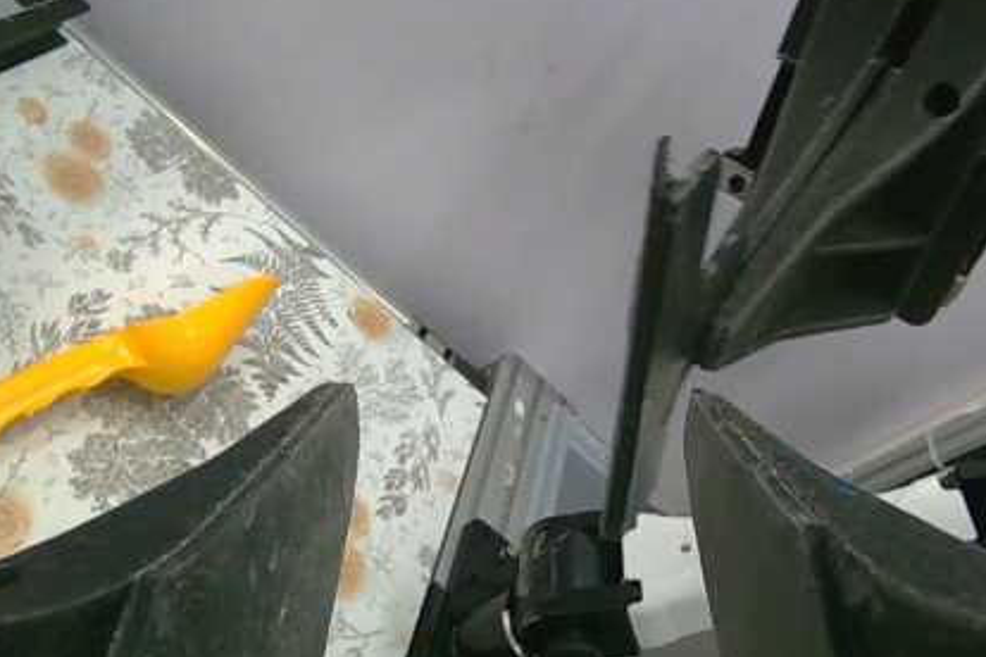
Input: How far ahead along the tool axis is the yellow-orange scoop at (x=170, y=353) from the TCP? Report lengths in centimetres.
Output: 23
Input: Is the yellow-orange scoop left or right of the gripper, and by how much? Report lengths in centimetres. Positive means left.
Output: 20
